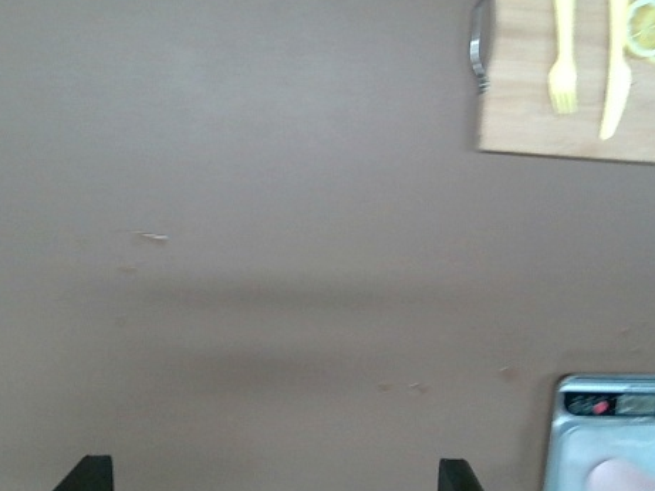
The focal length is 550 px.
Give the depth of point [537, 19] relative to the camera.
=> 0.581 metres
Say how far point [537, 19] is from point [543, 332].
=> 0.342 metres
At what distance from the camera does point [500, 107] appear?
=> 0.589 metres
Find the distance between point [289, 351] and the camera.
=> 0.603 metres
